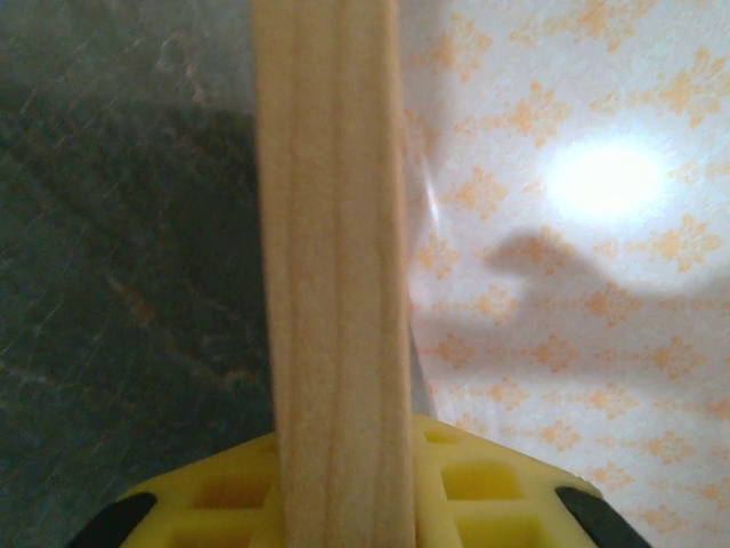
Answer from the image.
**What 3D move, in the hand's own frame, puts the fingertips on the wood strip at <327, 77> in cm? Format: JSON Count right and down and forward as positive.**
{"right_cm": -0.5, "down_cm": -7.0, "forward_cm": -0.7}

